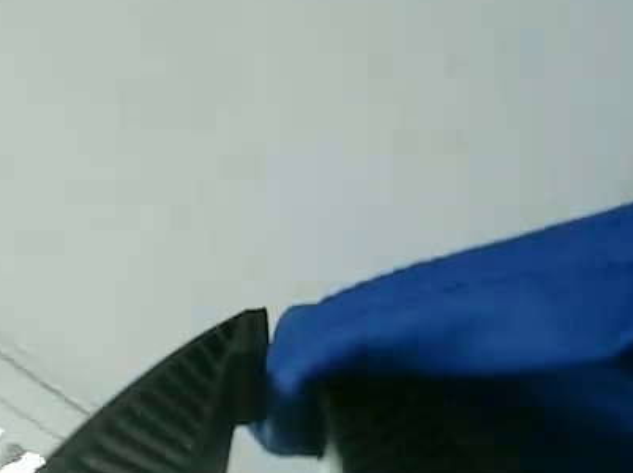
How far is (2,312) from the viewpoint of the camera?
0.596 metres

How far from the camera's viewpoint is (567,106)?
19.85 inches

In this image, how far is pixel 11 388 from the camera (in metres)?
0.604

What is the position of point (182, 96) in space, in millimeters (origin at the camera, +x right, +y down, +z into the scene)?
(-100, -104, 524)

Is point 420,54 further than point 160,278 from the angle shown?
No

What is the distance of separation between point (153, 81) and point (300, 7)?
121 millimetres

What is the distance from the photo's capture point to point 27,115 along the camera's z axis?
21.10 inches

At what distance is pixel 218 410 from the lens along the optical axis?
0.345 feet

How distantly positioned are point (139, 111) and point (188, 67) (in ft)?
0.168

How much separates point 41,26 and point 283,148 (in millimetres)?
195

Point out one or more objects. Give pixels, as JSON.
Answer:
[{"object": "blue shirt", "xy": [554, 300]}]

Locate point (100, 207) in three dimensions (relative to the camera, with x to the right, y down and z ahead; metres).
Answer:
(-0.170, -0.023, 0.559)

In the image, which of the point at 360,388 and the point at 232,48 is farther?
the point at 232,48

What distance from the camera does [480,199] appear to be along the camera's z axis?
0.535 meters

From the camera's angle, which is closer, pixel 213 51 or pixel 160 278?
pixel 213 51

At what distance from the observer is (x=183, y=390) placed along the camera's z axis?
0.349ft

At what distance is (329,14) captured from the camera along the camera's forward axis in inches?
19.55

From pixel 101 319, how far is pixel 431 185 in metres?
0.291
